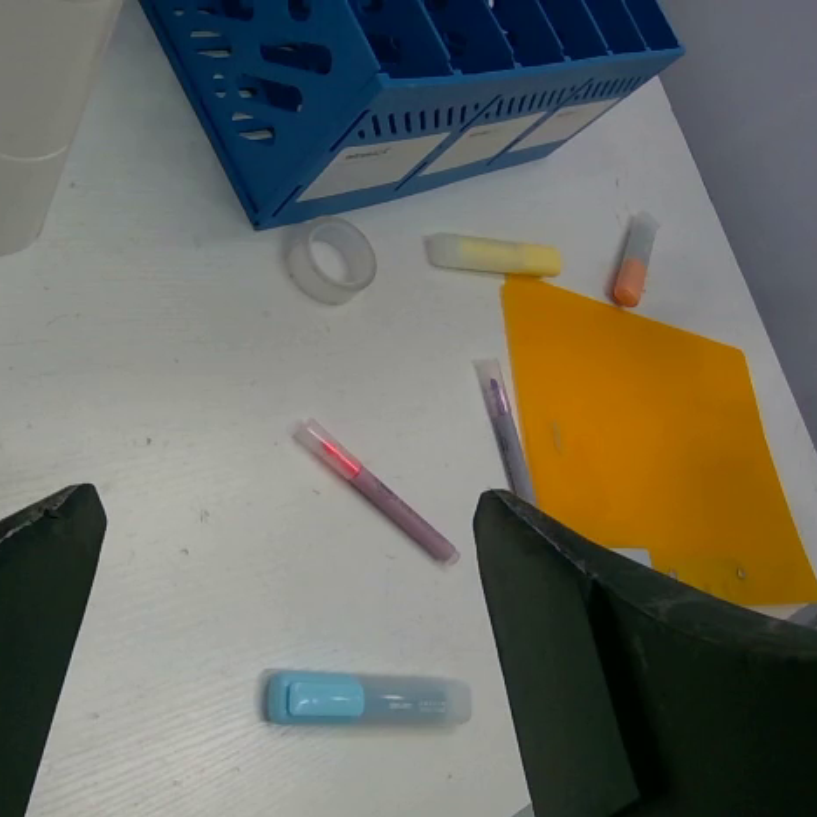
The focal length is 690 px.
**Question:** Seen from behind a backlit sign showing this photo, does the blue highlighter at (297, 697) appear to the right or left of the yellow highlighter at (449, 252)?
**Answer:** Right.

**Question:** Which side of the blue highlighter at (297, 697) needs a block so the yellow highlighter at (449, 252) can't slide sideways into it, right or left, from the camera's view?
**Answer:** Right.

**Question:** If the image is read out row by row starting from the top, is the blue highlighter at (297, 697) reached before the yellow highlighter at (449, 252)?
**Answer:** No.

